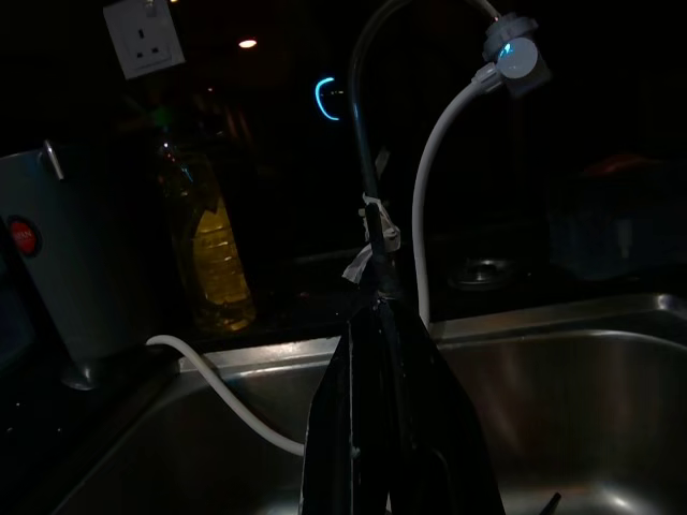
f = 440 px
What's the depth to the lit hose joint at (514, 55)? About 31.1 cm
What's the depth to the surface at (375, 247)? About 42.8 cm
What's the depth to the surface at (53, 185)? About 44.2 cm
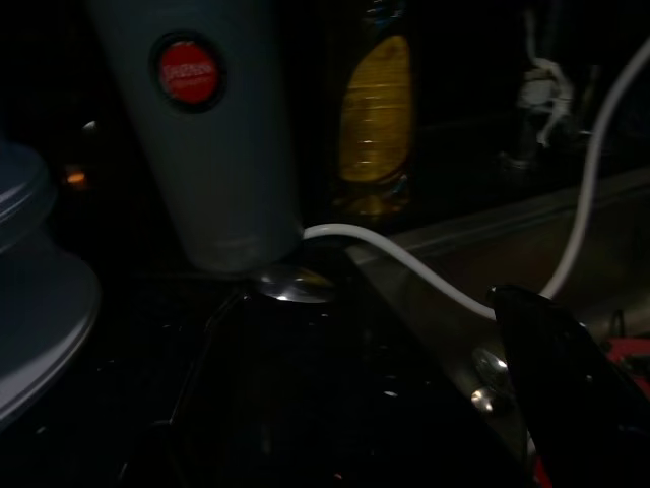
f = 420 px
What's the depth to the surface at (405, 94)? About 38.2 cm
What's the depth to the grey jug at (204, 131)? About 26.9 cm
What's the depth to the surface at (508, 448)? About 20.3 cm
